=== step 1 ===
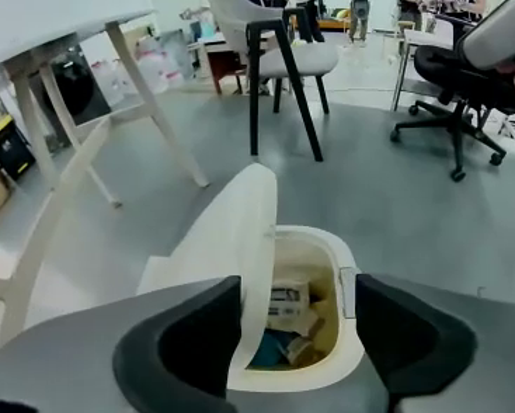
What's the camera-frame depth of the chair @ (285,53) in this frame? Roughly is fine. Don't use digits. Sixty-three centimetres.
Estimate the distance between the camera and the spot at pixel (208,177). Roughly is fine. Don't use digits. One hundred thirteen centimetres.
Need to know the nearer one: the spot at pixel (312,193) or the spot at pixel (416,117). The spot at pixel (312,193).
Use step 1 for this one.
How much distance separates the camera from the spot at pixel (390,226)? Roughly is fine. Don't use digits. Seventy-three centimetres.
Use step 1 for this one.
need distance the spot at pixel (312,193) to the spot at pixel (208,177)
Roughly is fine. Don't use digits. Fifty-five centimetres.
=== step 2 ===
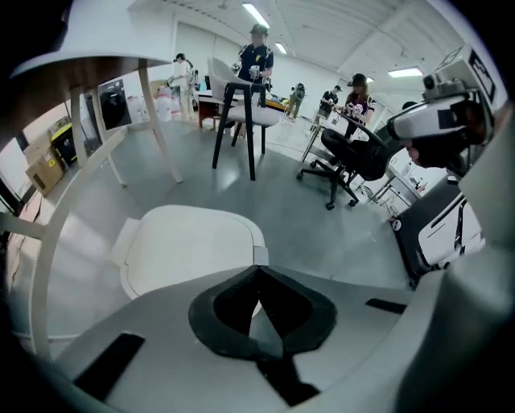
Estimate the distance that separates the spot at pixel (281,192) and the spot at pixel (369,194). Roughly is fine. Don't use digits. One hundred sixty centimetres.
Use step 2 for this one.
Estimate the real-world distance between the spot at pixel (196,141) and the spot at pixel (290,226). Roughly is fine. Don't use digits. One hundred forty-four centimetres.
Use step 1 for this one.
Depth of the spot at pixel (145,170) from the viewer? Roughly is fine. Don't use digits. One hundred thirty-one centimetres.
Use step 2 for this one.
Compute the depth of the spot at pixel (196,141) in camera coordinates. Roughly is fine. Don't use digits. One hundred twenty-eight centimetres.
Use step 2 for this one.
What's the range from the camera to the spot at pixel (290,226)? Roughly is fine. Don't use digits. Eighty-two centimetres.
